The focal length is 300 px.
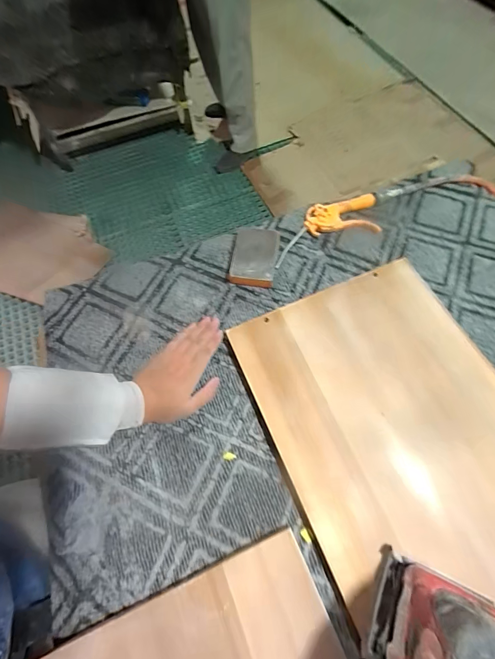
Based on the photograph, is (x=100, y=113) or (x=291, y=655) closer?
(x=291, y=655)

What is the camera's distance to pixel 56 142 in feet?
6.170

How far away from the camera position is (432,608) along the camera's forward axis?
272mm

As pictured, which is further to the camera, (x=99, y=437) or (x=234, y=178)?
(x=234, y=178)

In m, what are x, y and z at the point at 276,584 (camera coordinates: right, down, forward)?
(0.033, 0.287, 0.341)

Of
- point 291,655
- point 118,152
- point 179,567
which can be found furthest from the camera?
point 118,152

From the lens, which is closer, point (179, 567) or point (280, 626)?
point (280, 626)

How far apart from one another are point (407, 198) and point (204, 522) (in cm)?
63.6

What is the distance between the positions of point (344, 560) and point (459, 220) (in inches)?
22.51

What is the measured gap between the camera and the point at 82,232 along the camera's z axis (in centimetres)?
169.3

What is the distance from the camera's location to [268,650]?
317 millimetres

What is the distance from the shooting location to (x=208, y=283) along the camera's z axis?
1.709 ft

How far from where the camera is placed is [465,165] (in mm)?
596

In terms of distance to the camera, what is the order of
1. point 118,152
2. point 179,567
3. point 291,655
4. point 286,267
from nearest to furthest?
point 291,655
point 179,567
point 286,267
point 118,152

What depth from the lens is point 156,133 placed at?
1964 millimetres

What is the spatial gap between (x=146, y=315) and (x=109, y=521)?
291 millimetres

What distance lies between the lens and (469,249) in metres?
0.524

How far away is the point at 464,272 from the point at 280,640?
1.863 feet

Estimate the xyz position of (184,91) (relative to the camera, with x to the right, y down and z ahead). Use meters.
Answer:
(-0.372, -1.401, 1.784)

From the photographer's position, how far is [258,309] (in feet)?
1.631

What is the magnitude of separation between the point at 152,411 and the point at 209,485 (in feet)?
0.407

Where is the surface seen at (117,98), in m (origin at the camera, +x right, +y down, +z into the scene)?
(-0.758, -1.346, 1.771)

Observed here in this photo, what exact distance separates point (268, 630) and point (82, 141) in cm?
233.9
